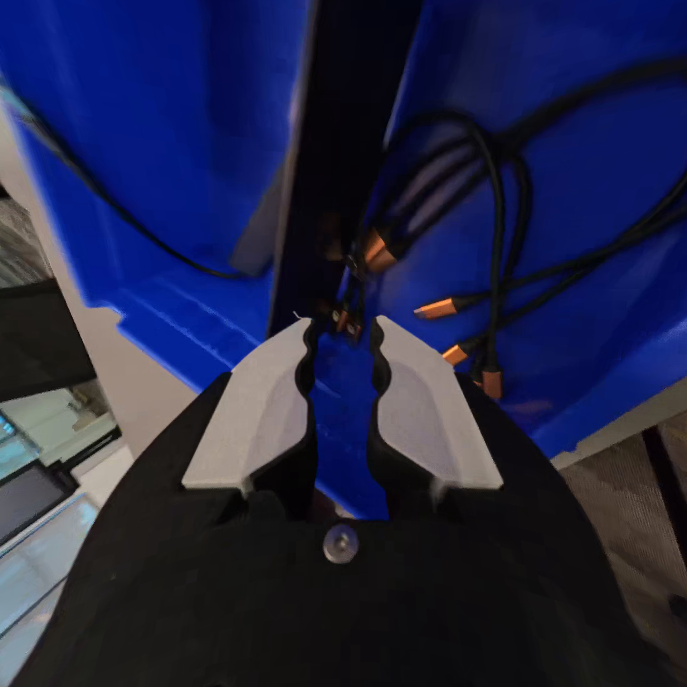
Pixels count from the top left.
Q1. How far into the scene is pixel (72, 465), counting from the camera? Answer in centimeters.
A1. 125cm

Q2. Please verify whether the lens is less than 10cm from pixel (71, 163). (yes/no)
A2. no

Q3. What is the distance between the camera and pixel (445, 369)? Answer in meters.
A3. 0.09m

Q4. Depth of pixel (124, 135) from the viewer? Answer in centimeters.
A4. 17cm

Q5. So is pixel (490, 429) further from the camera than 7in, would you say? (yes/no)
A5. no

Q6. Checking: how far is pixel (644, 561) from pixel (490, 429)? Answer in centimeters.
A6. 157cm

